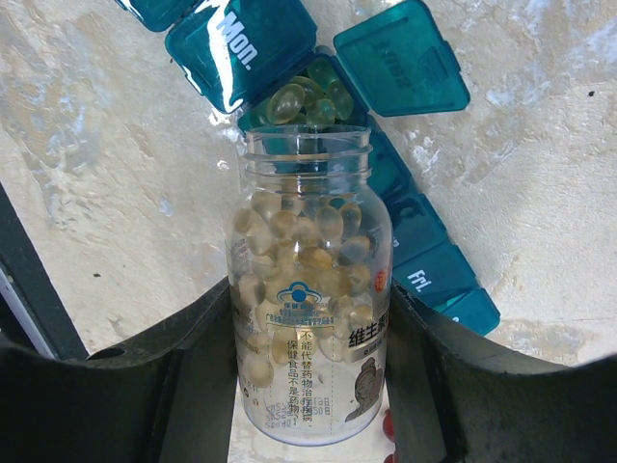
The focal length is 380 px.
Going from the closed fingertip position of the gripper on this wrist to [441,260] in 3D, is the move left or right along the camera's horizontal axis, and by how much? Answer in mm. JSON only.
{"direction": "right", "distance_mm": 52}

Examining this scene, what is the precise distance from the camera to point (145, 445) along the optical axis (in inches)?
2.53

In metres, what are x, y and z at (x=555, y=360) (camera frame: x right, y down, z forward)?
(0.144, 0.074, 0.226)

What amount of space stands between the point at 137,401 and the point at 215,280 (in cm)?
14.1

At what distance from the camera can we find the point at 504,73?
13.4cm

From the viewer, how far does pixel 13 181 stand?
0.164 m

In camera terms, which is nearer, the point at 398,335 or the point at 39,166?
the point at 398,335

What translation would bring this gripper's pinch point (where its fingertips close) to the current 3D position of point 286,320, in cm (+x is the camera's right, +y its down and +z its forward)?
(-0.6, 0.4, -4.9)

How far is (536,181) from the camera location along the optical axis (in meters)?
0.159

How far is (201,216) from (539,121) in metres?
0.145

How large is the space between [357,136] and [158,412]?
7.4cm

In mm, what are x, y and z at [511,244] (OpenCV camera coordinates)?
(92, 3, 177)

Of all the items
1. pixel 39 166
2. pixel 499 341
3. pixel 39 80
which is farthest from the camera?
pixel 499 341

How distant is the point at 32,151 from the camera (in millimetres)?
156

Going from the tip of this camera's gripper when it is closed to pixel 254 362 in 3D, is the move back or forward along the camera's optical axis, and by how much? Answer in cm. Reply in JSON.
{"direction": "back", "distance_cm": 4.1}

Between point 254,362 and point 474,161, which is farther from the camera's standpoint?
point 474,161

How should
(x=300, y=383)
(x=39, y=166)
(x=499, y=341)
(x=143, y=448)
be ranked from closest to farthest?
1. (x=143, y=448)
2. (x=300, y=383)
3. (x=39, y=166)
4. (x=499, y=341)

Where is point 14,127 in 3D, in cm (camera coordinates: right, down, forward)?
(-12.1, -4.4, 15.0)

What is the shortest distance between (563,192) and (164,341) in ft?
0.543

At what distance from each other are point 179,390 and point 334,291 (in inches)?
1.71

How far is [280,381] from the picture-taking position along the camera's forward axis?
10.6cm

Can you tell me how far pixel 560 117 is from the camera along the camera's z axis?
0.468 feet

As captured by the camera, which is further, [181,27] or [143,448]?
[181,27]

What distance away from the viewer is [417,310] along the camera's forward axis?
105mm

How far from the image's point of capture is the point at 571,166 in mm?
154

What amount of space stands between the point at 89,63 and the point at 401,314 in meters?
0.139

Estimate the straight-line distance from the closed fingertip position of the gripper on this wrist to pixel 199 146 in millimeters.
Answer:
71
